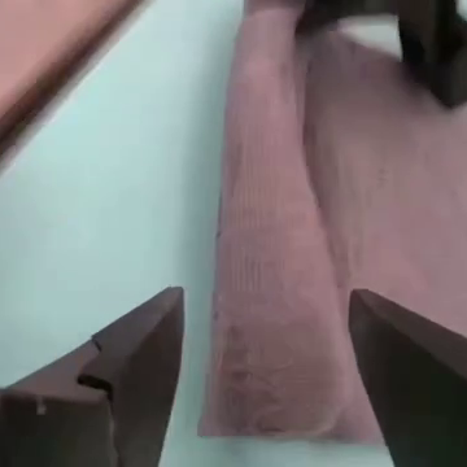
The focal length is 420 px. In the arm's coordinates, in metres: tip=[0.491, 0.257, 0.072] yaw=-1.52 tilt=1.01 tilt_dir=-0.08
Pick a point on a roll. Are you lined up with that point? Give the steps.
Roll: pixel (263, 350)
Spot straight below the gripper: (227, 361)
Gap right in the image ≈ 0.011 m
Gap up in the image ≈ 0.003 m
Image right, in the arm's axes = (cos(yaw), sin(yaw)) = (cos(-1.52), sin(-1.52)) = (0.051, -0.999)
Image up, in the arm's axes = (-sin(yaw), cos(yaw)) = (0.999, 0.051)
Move = gap right × image right + gap up × image up = 0.011 × (0.051, -0.999) + 0.003 × (0.999, 0.051) = (0.004, -0.011) m
Goal = tip + move = (0.491, 0.257) + (0.004, -0.011) = (0.495, 0.246) m
Distance to move = √(0.004² + (-0.011)²) = 0.012 m
Lined up (within 0.02 m)? 0.012 < 0.02, so yes
